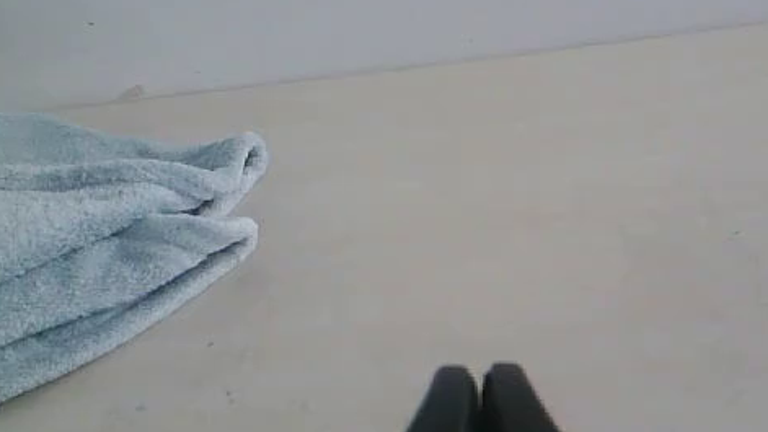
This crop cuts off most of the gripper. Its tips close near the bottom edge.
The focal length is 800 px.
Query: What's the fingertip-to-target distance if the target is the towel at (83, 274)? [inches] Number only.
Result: 15.5
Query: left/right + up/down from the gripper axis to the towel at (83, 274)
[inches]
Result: 8.5 left; 4.6 down
